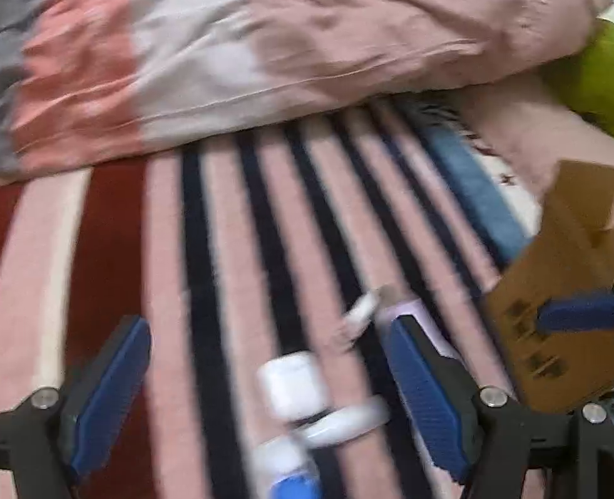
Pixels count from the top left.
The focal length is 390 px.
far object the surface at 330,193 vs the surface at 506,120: The surface at 506,120.
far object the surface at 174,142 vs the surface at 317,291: The surface at 174,142.
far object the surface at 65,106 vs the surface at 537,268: The surface at 65,106.
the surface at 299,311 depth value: 0.33 metres.
